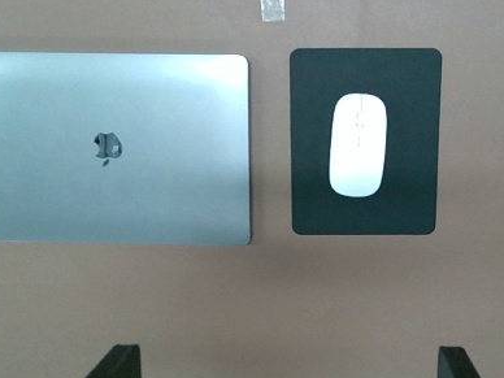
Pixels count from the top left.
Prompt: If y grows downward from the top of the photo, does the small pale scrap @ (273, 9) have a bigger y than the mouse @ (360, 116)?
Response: no

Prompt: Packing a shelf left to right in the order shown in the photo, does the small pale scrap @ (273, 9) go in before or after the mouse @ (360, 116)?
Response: before

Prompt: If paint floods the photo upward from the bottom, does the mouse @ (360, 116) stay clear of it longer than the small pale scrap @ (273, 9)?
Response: no

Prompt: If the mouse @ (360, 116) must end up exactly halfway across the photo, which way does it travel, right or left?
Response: left

